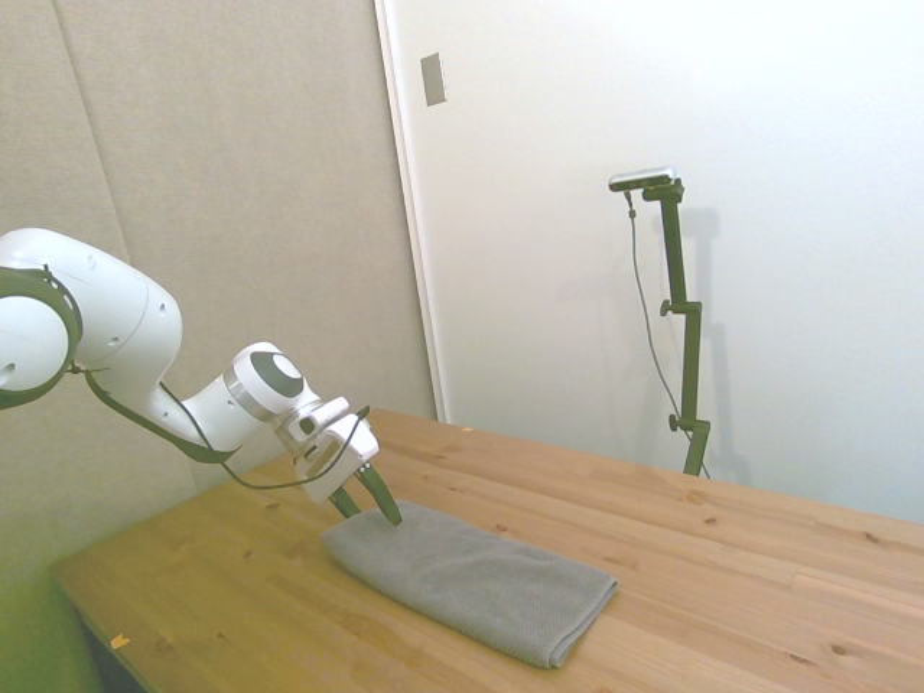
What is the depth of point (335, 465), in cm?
85.7
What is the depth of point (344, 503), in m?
0.903
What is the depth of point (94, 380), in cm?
62.5
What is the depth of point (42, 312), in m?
0.429
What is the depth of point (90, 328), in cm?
53.4
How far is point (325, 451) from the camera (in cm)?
86.4
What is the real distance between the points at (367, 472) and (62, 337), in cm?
46.8
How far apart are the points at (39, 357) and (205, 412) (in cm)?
35.9
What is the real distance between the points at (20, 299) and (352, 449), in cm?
46.5
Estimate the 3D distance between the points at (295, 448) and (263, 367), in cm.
14.8
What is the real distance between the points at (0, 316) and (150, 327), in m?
0.181
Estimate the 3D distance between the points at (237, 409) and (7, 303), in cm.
38.3
